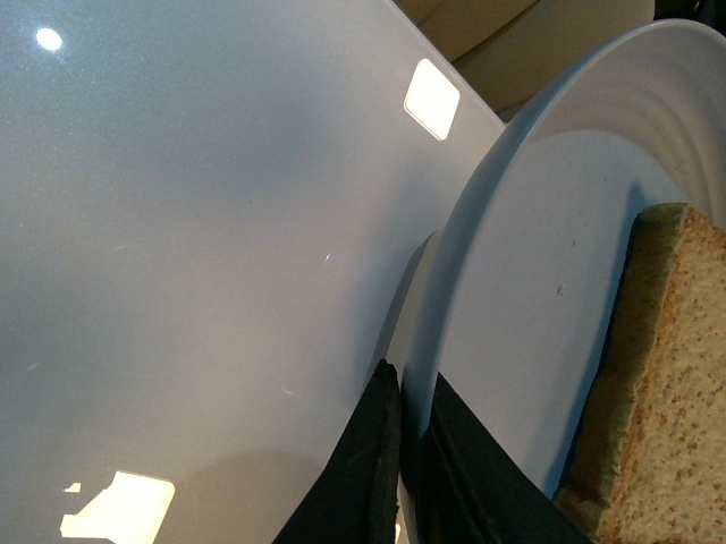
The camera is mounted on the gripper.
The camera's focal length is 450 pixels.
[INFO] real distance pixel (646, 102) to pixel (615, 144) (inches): 0.6
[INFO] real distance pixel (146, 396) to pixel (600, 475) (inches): 12.7
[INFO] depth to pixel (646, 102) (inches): 5.6
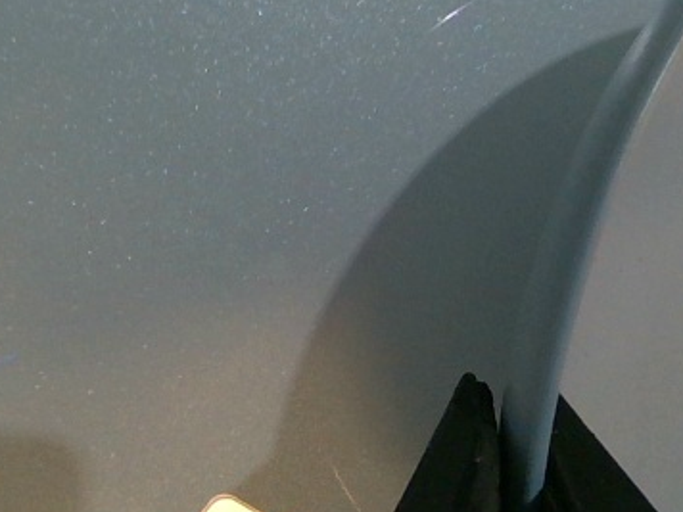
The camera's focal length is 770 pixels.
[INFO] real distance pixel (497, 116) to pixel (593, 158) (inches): 2.2
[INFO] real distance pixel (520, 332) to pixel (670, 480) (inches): 2.2
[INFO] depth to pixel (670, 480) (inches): 4.8
